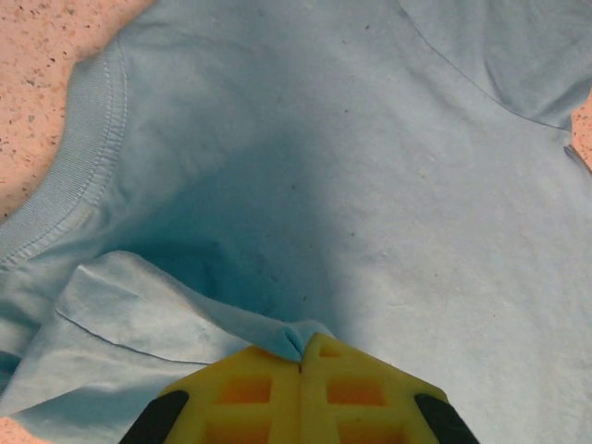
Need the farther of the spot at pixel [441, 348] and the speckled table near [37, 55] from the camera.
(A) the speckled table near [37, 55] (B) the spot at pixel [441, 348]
B
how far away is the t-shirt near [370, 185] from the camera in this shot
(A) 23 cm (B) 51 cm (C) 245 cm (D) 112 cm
A
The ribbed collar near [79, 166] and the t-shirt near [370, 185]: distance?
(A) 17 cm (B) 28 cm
A
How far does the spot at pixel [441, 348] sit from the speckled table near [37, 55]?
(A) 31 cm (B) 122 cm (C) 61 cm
A
